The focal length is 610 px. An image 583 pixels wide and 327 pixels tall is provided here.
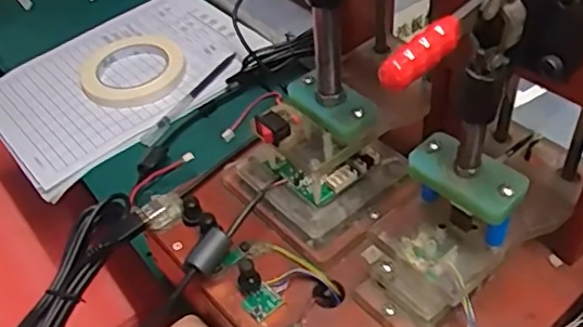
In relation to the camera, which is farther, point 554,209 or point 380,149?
point 380,149

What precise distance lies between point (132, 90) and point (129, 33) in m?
0.11

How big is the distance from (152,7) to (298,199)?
0.43 m

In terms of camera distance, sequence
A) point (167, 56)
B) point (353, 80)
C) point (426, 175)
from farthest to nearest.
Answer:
point (167, 56)
point (353, 80)
point (426, 175)

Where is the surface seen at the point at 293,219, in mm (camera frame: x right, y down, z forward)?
(1, 37, 408)

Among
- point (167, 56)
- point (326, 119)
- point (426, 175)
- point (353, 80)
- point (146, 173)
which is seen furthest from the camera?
point (167, 56)

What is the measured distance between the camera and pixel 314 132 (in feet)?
1.40

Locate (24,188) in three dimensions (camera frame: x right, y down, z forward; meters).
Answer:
(-0.359, 0.034, 0.824)

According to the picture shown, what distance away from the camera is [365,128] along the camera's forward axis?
389mm

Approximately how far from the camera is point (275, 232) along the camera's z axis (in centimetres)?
41.6

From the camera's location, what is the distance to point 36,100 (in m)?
0.65

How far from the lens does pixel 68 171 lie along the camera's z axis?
0.57 meters

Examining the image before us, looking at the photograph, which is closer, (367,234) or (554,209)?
(554,209)

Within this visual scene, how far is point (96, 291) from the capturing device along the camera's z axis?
666 mm

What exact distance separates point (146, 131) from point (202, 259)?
0.25 m

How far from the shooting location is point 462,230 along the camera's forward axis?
1.166ft

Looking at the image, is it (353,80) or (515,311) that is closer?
(515,311)

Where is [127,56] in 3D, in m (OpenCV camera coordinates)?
(-0.182, -0.118, 0.678)

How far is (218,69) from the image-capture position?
2.126 ft

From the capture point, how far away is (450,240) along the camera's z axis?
353 millimetres

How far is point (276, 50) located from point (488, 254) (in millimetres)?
351

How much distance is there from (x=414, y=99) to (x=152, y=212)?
198 millimetres

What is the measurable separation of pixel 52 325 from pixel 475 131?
0.956ft
